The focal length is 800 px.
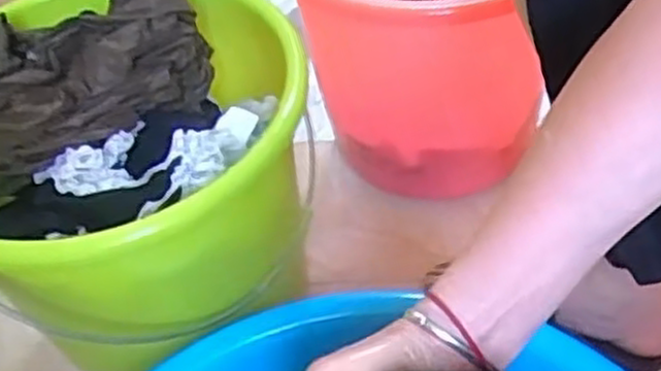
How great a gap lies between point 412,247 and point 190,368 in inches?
12.30

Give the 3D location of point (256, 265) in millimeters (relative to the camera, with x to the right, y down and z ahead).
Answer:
(-59, 64, 659)

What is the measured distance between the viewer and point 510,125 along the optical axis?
2.647 feet

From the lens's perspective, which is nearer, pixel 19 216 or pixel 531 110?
pixel 19 216

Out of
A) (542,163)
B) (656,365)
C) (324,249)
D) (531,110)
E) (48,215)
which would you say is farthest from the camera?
(324,249)

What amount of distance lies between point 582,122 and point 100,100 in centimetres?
39.7

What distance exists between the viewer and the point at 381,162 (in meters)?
0.849

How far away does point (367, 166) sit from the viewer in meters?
0.878

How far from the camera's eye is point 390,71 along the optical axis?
0.719 meters

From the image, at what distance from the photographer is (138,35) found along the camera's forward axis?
625mm

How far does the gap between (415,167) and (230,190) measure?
318 millimetres

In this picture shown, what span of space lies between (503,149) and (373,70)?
20.7 centimetres

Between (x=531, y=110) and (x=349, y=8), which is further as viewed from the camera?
(x=531, y=110)

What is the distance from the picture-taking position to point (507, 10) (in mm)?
667

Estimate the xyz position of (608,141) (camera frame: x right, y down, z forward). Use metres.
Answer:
(0.135, -0.021, 0.376)

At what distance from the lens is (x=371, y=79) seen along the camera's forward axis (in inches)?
28.94

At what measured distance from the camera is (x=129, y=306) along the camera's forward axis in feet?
2.074

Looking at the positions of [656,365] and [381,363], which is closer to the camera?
[381,363]

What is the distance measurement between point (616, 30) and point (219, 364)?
400 millimetres

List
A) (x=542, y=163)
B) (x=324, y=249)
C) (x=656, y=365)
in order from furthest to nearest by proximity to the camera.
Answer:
(x=324, y=249) → (x=656, y=365) → (x=542, y=163)

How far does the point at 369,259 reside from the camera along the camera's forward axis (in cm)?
87.5

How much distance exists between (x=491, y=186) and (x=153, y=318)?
40.7 centimetres

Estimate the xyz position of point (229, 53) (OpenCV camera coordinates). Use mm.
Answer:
(-95, -126, 766)
